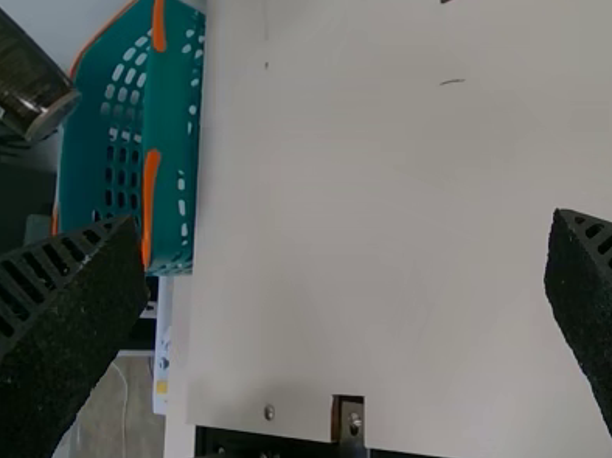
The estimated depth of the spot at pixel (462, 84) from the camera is 18.2 in.
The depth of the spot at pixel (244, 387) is 24.5 in.
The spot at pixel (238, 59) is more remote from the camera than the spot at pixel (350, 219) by 6.9 in.
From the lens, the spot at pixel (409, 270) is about 18.8 in away.
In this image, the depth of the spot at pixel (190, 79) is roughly 30.4 in.
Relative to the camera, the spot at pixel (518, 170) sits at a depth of 16.3 in.
